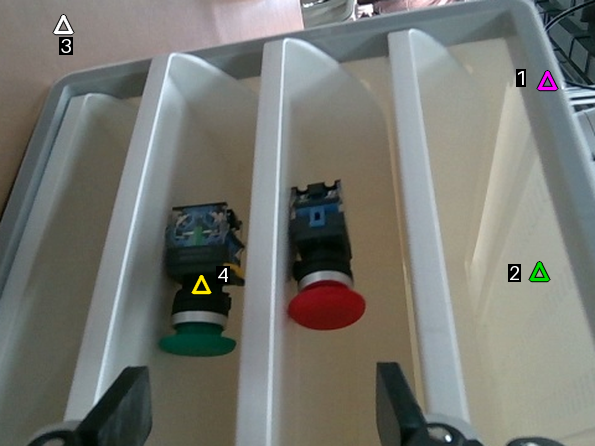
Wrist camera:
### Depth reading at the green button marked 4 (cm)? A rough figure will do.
25

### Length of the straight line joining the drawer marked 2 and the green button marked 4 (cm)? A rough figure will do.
18

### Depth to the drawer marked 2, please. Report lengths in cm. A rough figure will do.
25

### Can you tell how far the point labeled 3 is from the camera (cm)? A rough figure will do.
31

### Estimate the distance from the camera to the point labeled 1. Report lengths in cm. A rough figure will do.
22

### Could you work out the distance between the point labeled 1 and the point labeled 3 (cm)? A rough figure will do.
30

